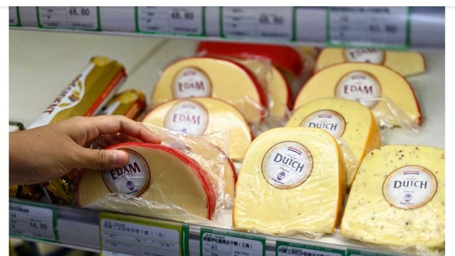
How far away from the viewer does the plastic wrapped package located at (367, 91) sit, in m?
Around 1.033 meters

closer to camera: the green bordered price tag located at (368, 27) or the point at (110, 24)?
The green bordered price tag located at (368, 27)

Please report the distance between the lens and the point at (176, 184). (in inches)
Around 34.0 inches

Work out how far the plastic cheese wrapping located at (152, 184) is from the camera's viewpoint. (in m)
Around 0.872 meters

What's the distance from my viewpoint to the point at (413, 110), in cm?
Around 101.4 centimeters

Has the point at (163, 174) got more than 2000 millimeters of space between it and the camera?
Nope

